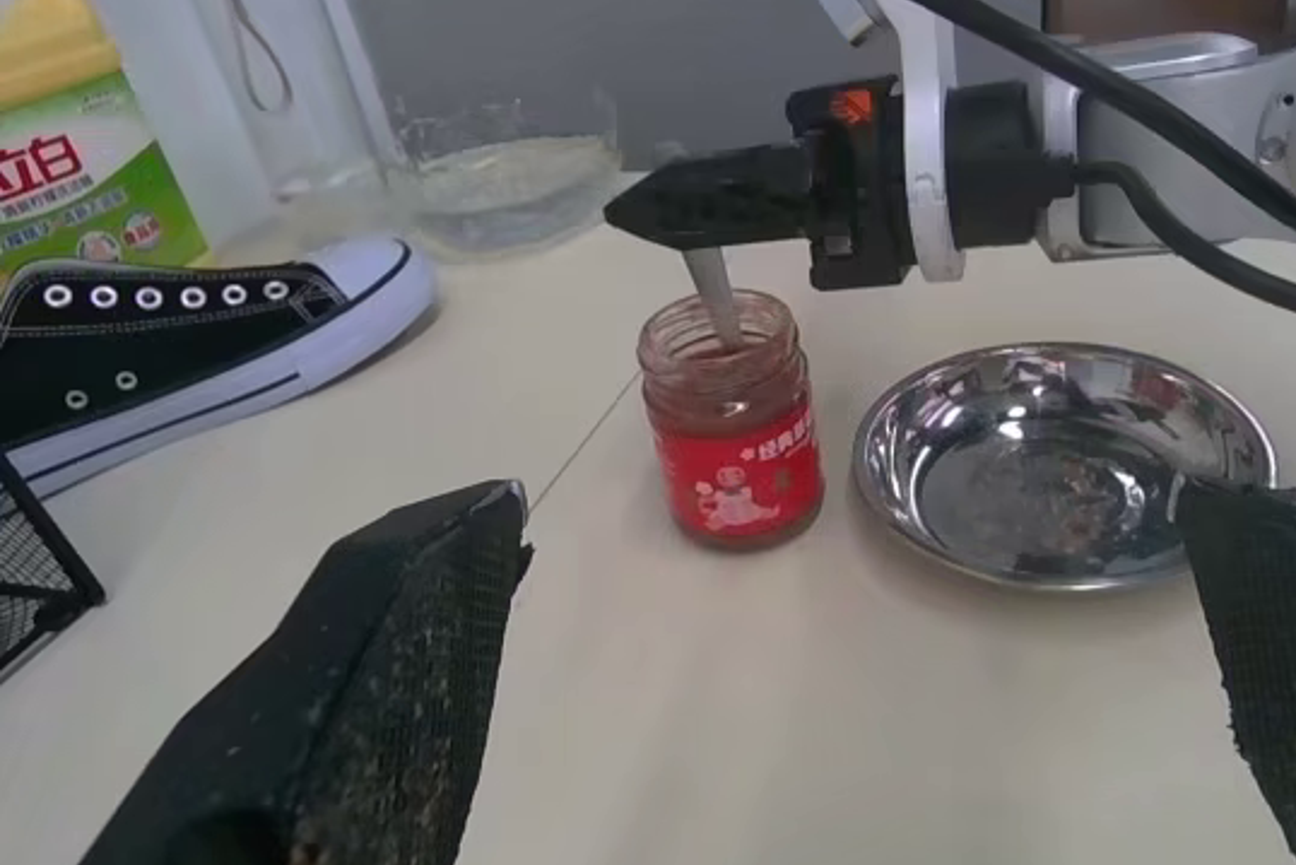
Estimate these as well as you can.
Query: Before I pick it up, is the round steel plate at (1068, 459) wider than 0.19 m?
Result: nope
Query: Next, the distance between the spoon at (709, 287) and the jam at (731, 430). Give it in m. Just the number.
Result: 0.046
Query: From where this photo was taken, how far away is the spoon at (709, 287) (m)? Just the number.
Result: 0.303
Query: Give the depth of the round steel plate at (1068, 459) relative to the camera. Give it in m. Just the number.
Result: 0.344
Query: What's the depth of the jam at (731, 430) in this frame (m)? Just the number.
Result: 0.299
